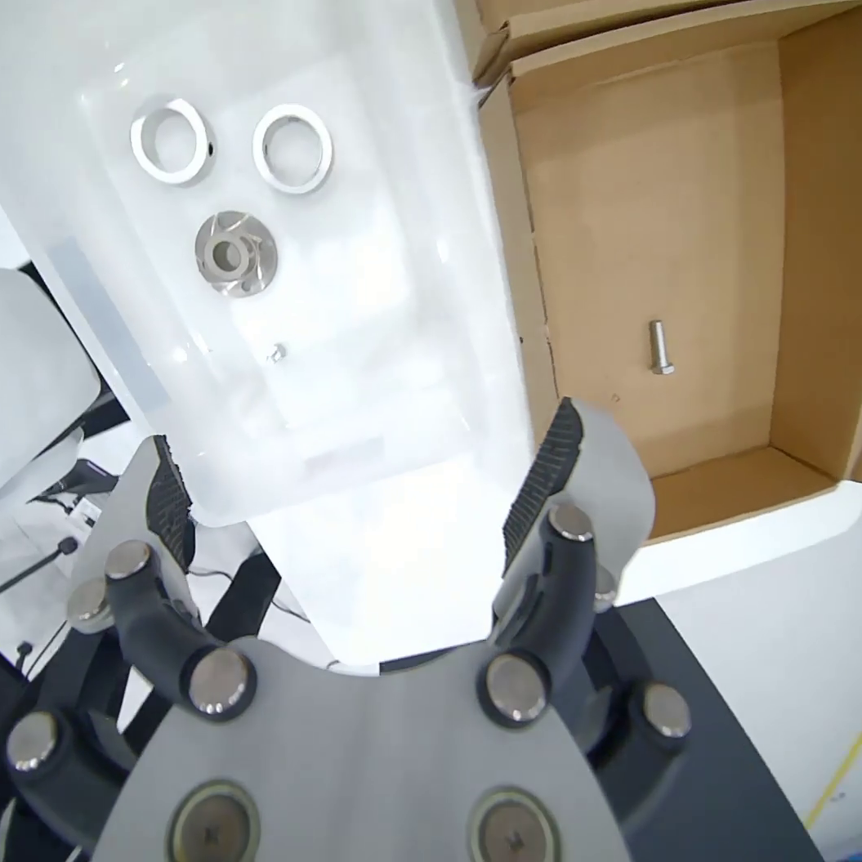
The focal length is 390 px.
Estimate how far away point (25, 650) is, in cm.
160.3
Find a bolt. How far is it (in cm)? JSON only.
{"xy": [660, 345], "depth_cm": 28.3}
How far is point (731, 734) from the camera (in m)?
0.663
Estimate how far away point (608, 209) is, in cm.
25.2
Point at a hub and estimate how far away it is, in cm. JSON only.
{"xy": [237, 254], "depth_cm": 25.7}
